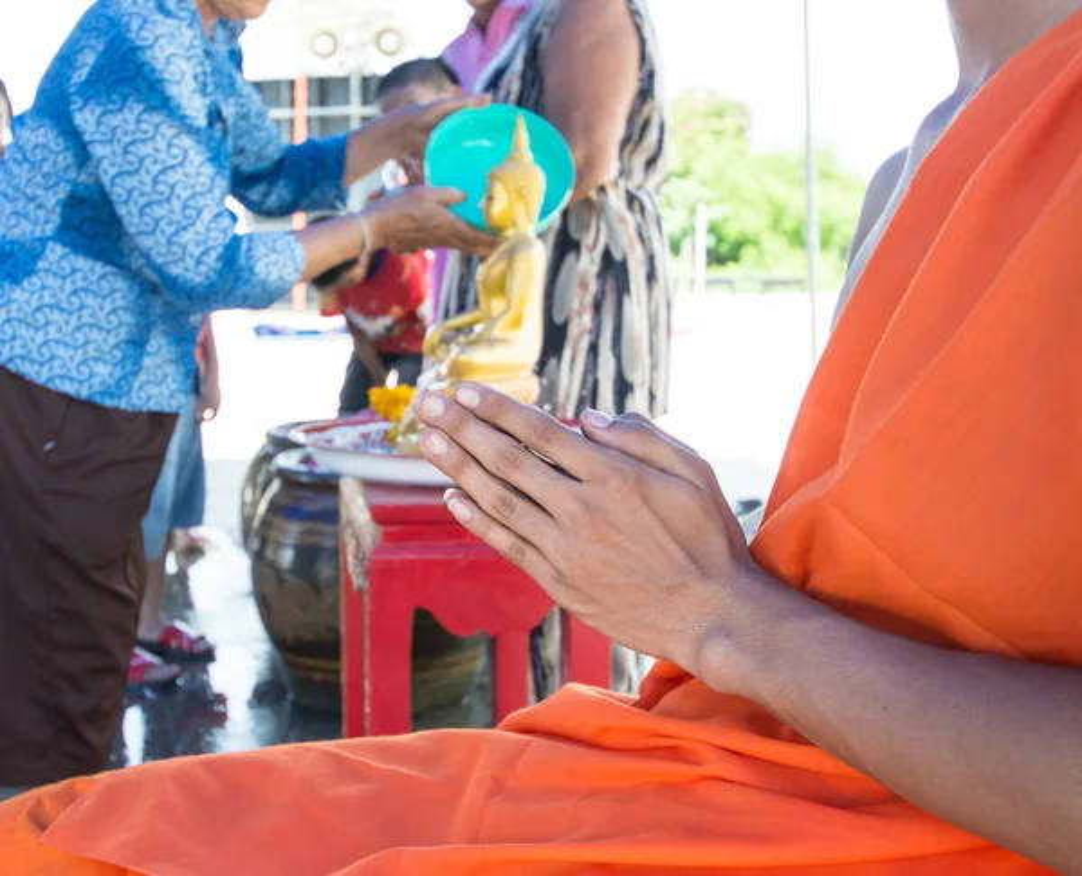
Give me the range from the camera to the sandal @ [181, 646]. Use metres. I'd say 3.468 metres.
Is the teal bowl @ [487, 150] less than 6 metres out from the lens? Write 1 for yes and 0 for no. 1
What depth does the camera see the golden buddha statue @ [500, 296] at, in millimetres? Maybe 2483 millimetres.
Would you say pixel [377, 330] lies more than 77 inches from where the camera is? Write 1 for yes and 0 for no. 1
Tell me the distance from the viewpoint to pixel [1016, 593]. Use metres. Roughly 1.504 metres from the viewpoint.
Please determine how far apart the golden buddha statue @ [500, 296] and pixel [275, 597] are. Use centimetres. Roughly 94.5 centimetres in a straight line.
